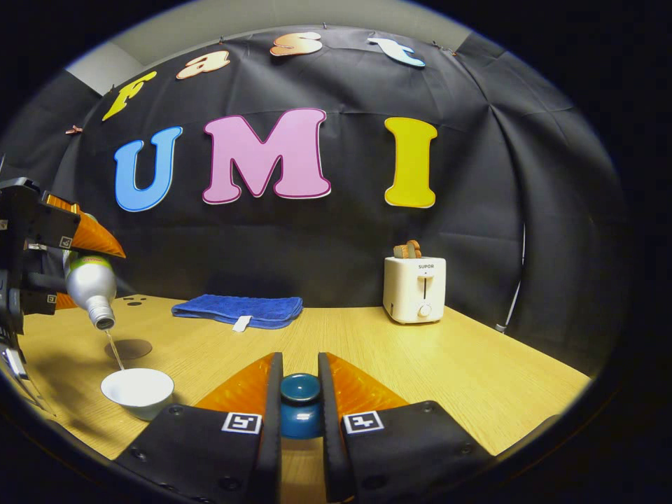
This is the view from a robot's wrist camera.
Tell me the distance from the viewpoint to the dark blue teacup lid located at <299, 404>. I need it in inches. No need to be exact.
3 in
What's the distance to the white toaster located at <414, 289> from the camera position (inches)? No need to be exact.
18 in
Checking: how far is the spot at <146, 157> from my camera right now (inches)? No need to be exact.
20 in
Where along the depth axis is the folded blue cloth located at <239, 309>, counting from the camera (inches)? No need to be exact.
22 in
whether the spot at <161, 346> is farther from the viewer than the spot at <395, 194>
True or false?
False
When you look at this picture and think about how far things are from the camera, which would you say is nearer, the spot at <127, 346> or the spot at <372, 401>?
The spot at <372, 401>
How far away does the spot at <348, 96> sit from the point where this was shot (inches)? No need to be exact.
21 in
